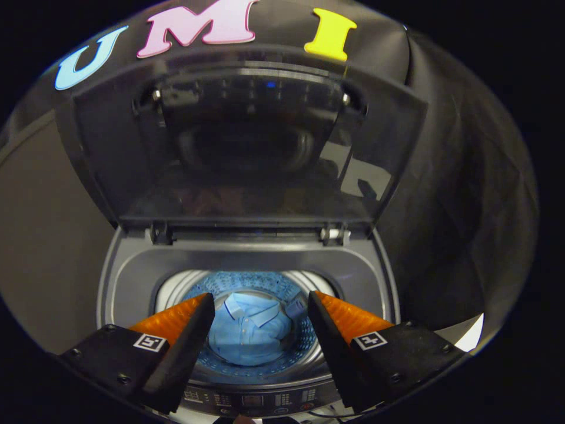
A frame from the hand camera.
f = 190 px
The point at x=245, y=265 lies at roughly 263 mm from the camera.
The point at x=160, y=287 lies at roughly 237 mm from the camera.
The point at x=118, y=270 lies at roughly 163 mm from the camera.
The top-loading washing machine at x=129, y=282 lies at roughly 172 mm from the camera.
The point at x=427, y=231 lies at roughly 582 mm from the camera.
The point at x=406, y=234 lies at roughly 673 mm from the camera.
